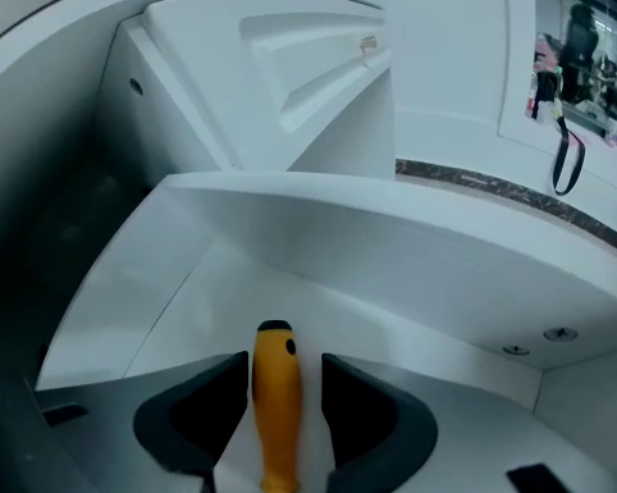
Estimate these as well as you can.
### Straight-line distance, the surface at (402,359) to the screwdriver at (274,412)?
It comes to 7.6cm.

### between the drawer floor at (163,311) and the surface at (140,218) which is further from camera
the drawer floor at (163,311)

### What is the true 3D distance from the surface at (227,220) to the drawer floor at (163,311)?
Approximately 12.5cm.

### Looking at this photo, what's the depth of the surface at (227,220)?
About 12.7cm.

### Quick one: depth of the screwdriver at (274,412)?
I'd estimate 8.1cm.

### Tell which is farther away: the surface at (229,131) or the surface at (174,306).
The surface at (174,306) lies farther out.

### Is it the case that the surface at (306,332) lies farther from the camera than the surface at (402,359)?
Yep.

### Give me the depth of the surface at (128,272).
I'd estimate 12.2cm.

